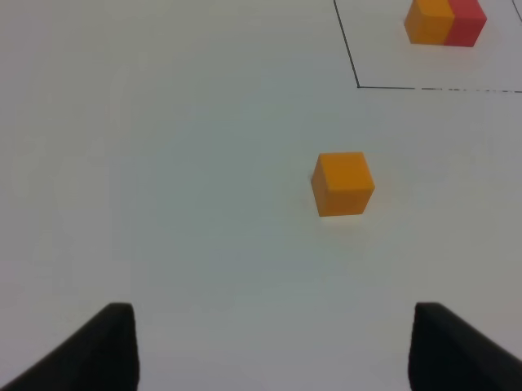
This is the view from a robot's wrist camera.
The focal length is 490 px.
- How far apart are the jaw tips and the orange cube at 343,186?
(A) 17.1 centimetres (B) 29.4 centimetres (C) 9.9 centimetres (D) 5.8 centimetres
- (B) 29.4 centimetres
